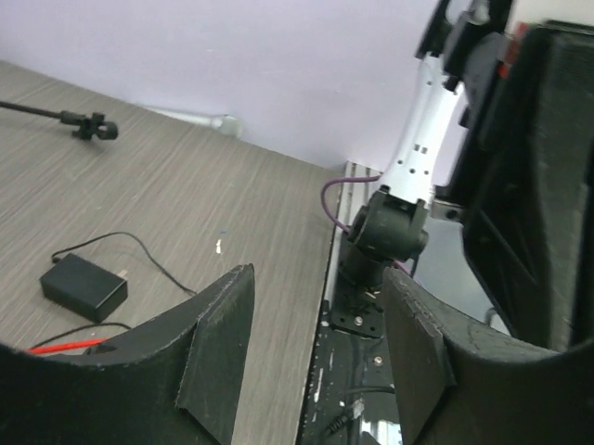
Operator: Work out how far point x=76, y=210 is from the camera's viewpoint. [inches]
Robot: I'd estimate 21.3in.
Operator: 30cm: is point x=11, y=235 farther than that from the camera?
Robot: yes
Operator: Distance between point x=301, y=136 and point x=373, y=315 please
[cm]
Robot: My estimate is 40.7cm.
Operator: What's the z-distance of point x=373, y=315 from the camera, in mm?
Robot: Its depth is about 519mm.
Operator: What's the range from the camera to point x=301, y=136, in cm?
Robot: Maybe 79.0cm.
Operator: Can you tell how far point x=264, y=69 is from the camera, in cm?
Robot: That's 72.2cm.
